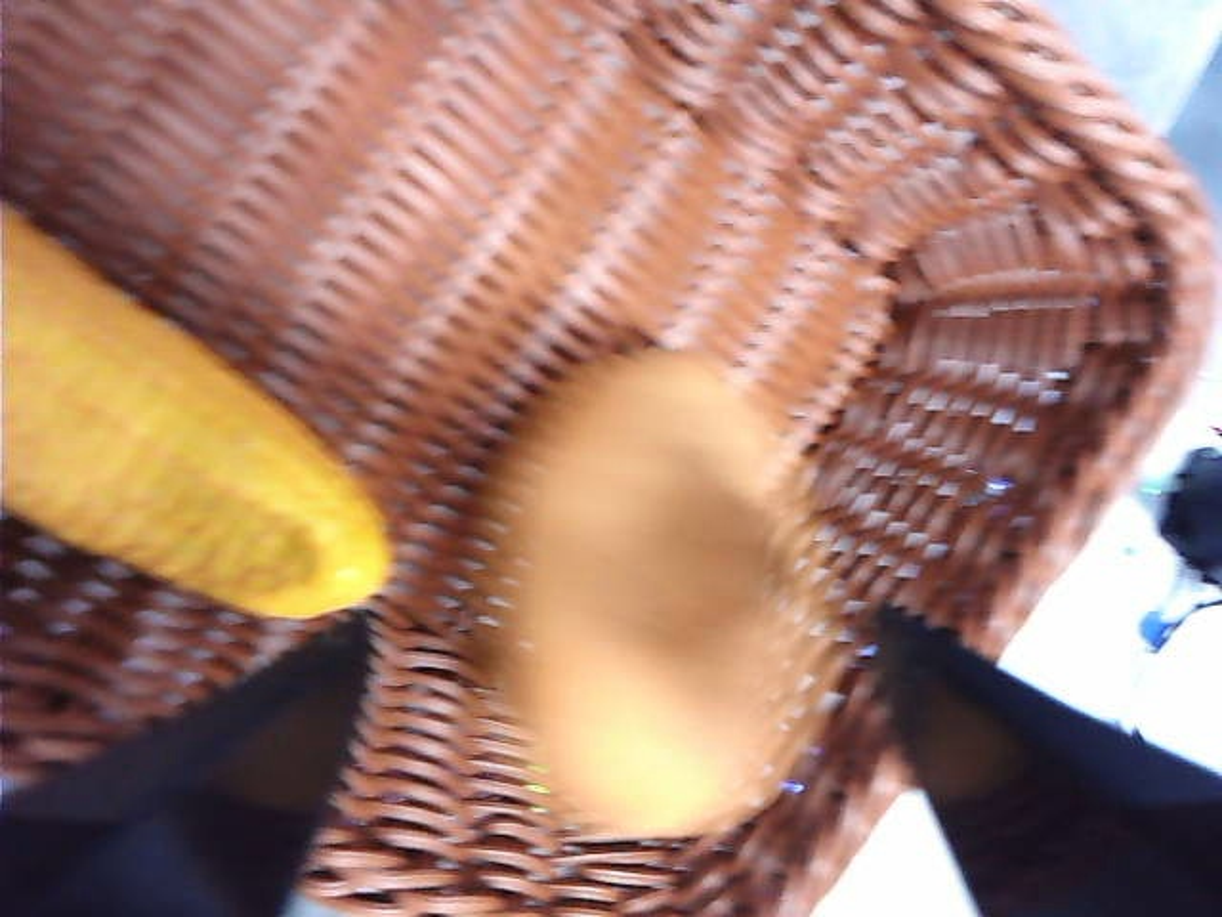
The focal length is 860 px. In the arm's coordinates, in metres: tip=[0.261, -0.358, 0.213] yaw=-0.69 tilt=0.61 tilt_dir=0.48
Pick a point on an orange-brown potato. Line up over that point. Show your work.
Orange-brown potato: at (659, 593)
Spot straight below the gripper: (553, 634)
Offset right in the picture: about 0.025 m
Offset up in the picture: about 0.009 m
Picture right, in the arm's axes = (cos(yaw), sin(yaw)) = (cos(-0.69), sin(-0.69)) = (0.771, -0.637)
Picture up, in the arm's axes = (-sin(yaw), cos(yaw)) = (0.637, 0.771)
Move = offset right * picture right + offset up * picture up = 0.025 * (0.771, -0.637) + 0.009 * (0.637, 0.771) = (0.025, -0.009) m
Target = tip + move = (0.261, -0.358) + (0.025, -0.009) = (0.286, -0.367) m
Length of the move = sqrt(0.025^2 + (-0.009)^2) = 0.027 m
Lined up before moving (within 0.02 m)? 0.027 >= 0.02, so no
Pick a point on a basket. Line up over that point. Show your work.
Basket: at (953, 287)
Spot straight below the gripper: (553, 634)
Offset right in the picture: about 0.107 m
Offset up in the picture: about 0.090 m
Picture right, in the arm's axes = (cos(yaw), sin(yaw)) = (cos(-0.69), sin(-0.69)) = (0.771, -0.637)
Picture up, in the arm's axes = (-sin(yaw), cos(yaw)) = (0.637, 0.771)
Move = offset right * picture right + offset up * picture up = 0.107 * (0.771, -0.637) + 0.090 * (0.637, 0.771) = (0.140, 0.001) m
Target = tip + move = (0.261, -0.358) + (0.140, 0.001) = (0.401, -0.357) m
Length of the move = sqrt(0.140^2 + 0.001^2) = 0.140 m
Lined up before moving (within 0.02 m)? 0.140 >= 0.02, so no
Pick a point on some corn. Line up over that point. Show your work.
Corn: at (172, 438)
Spot straight below the gripper: (553, 634)
Offset right in the picture: about -0.074 m
Offset up in the picture: about 0.036 m
Picture right, in the arm's axes = (cos(yaw), sin(yaw)) = (cos(-0.69), sin(-0.69)) = (0.771, -0.637)
Picture up, in the arm's axes = (-sin(yaw), cos(yaw)) = (0.637, 0.771)
Move = offset right * picture right + offset up * picture up = -0.074 * (0.771, -0.637) + 0.036 * (0.637, 0.771) = (-0.034, 0.075) m
Target = tip + move = (0.261, -0.358) + (-0.034, 0.075) = (0.227, -0.283) m
Length of the move = sqrt((-0.034)^2 + 0.075^2) = 0.082 m
Lined up before moving (within 0.02 m)? 0.082 >= 0.02, so no
